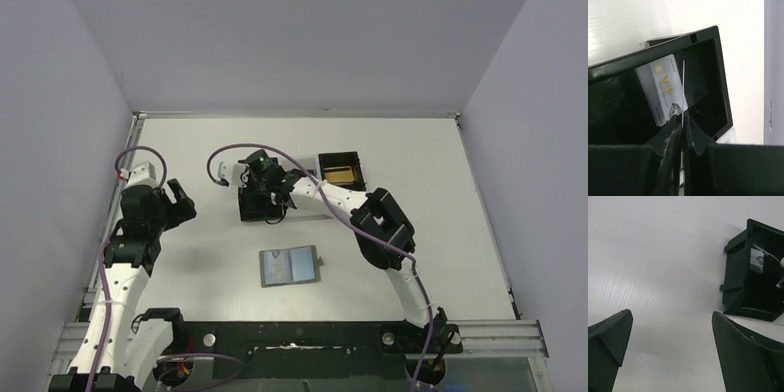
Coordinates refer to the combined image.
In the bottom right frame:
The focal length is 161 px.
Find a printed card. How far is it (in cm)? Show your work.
Location: (756, 261)
Edge pixels: (756, 272), (757, 249)
Span in pixels = √((757 - 756)² + (272 - 249)²) = 23 px
True span ≈ 5.5 cm
Depth = focal length × true span / span in pixels = 161 × 5.5 / 23 = 38.5 cm
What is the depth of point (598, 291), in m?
0.279
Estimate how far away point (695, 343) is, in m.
0.318
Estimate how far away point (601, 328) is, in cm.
9.6
